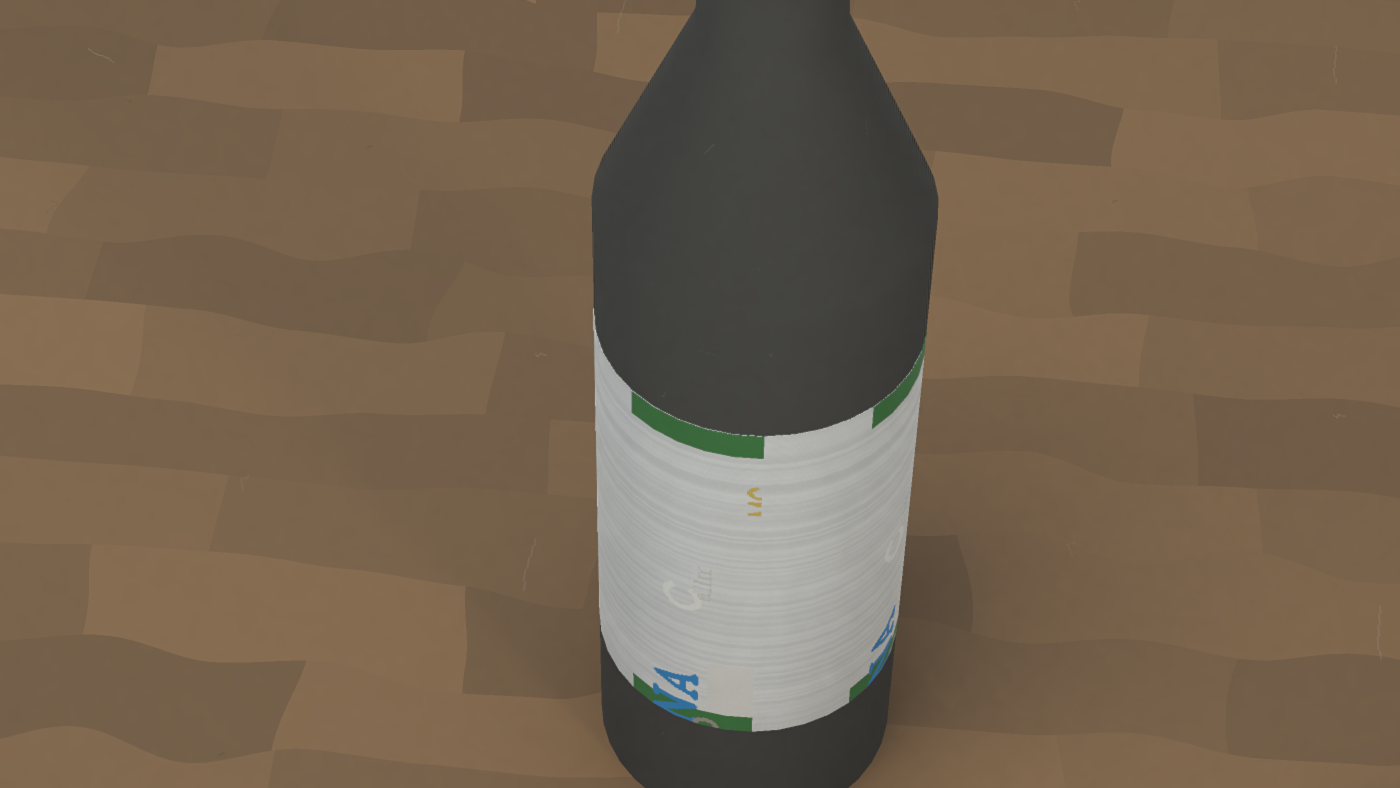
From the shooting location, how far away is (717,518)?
2.210 feet

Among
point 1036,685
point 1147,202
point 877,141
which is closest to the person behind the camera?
point 877,141

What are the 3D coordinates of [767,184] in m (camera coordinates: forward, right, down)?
(0.611, 0.014, -0.043)

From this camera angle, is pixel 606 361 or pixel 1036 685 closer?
pixel 606 361

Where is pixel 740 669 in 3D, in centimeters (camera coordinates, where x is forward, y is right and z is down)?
(71.4, 1.0, 6.6)

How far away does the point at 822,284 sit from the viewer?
2.042 ft

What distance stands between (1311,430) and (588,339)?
0.21m

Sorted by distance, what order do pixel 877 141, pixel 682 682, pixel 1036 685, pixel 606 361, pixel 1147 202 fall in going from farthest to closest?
pixel 1147 202
pixel 1036 685
pixel 682 682
pixel 606 361
pixel 877 141

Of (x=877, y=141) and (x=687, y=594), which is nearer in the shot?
(x=877, y=141)

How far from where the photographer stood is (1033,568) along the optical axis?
820 mm

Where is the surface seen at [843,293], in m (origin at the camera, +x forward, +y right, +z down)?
(0.625, 0.030, -0.021)

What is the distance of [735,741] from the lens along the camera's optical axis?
73.6 cm

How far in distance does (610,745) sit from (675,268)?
7.64 inches

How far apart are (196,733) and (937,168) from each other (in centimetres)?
30.0

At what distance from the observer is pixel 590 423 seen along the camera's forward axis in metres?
0.85

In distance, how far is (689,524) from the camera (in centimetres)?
67.9

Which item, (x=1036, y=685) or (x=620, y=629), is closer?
(x=620, y=629)

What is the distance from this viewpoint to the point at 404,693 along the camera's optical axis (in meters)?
0.79

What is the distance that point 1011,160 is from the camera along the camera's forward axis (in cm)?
93.0

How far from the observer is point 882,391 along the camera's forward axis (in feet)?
2.15

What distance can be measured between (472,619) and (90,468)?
0.12m

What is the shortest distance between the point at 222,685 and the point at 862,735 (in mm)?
172

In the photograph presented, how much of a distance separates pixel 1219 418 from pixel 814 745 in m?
0.18
